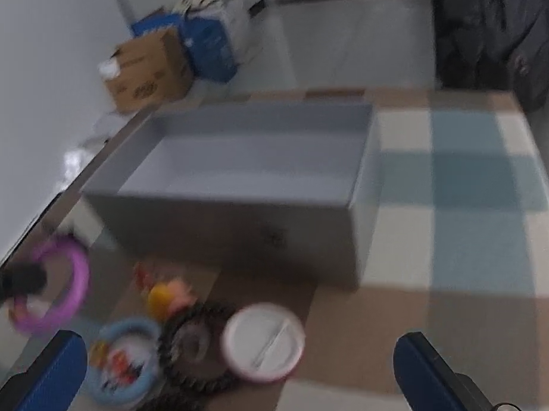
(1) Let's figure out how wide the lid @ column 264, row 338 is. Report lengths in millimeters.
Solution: About 41 mm
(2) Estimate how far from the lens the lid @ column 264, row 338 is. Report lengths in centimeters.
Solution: About 17.9 cm
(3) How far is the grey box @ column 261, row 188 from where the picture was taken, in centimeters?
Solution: About 27.5 cm
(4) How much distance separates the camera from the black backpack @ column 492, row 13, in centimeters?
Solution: About 31.5 cm
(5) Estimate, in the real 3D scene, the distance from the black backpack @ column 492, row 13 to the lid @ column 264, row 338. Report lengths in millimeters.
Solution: About 455 mm
